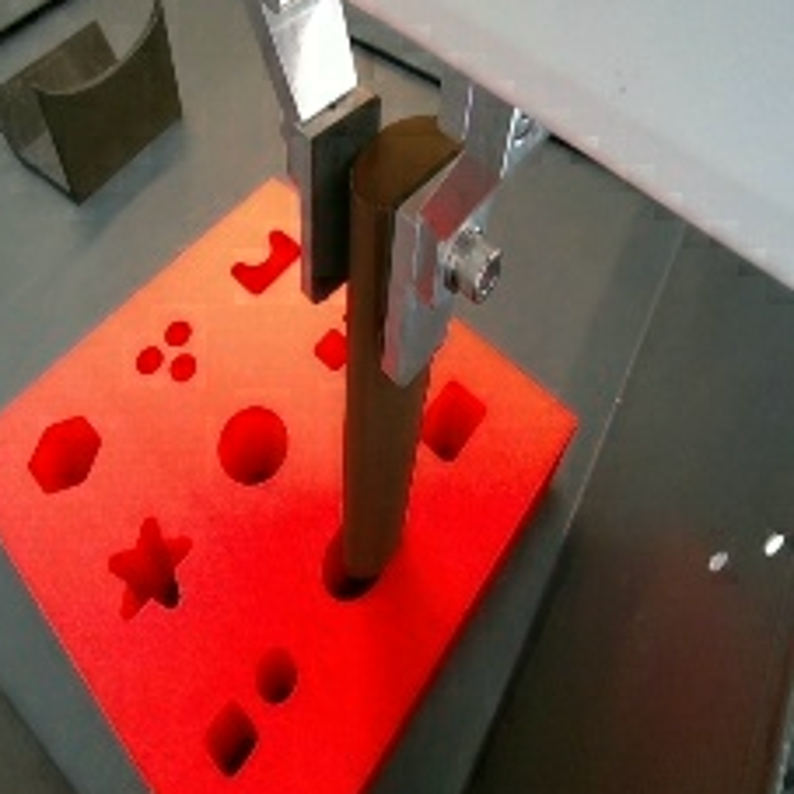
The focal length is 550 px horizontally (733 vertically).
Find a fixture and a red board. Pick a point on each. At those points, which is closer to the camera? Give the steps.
Fixture: at (96, 110), depth ≈ 42.3 cm
Red board: at (428, 564), depth ≈ 24.8 cm
Depths: 24.8 < 42.3
Answer: red board
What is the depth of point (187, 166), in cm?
46.2
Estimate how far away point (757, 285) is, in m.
0.260
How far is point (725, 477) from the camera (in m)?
0.202
